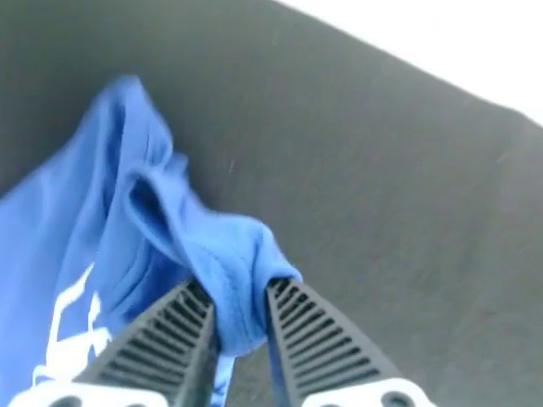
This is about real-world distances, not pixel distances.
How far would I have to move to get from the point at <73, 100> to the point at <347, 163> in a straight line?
Approximately 8.5 inches.

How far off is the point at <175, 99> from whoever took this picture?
Approximately 12.8 inches.

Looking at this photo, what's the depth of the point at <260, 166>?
Approximately 12.8 inches.

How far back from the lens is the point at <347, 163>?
Approximately 13.3 inches.

